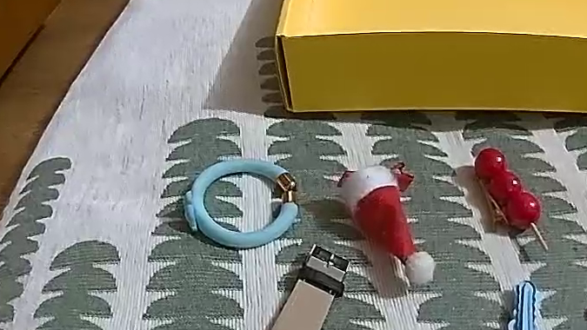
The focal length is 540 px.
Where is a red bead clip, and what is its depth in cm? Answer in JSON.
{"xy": [508, 193], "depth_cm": 26.8}
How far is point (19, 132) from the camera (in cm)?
109.0
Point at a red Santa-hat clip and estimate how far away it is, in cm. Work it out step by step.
Location: (384, 223)
Opposite edges: (370, 166), (399, 275)
Span in pixels = √((399 − 370)² + (275 − 166)²) = 113 px
Real span ≈ 5.6 cm
Distance = focal length × real span / span in pixels = 540 × 5.6 / 113 = 26.8 cm
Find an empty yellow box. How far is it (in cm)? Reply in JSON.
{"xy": [515, 62], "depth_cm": 28.5}
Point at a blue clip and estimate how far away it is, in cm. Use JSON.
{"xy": [525, 319], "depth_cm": 22.3}
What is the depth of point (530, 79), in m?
0.29
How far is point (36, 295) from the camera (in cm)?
26.6
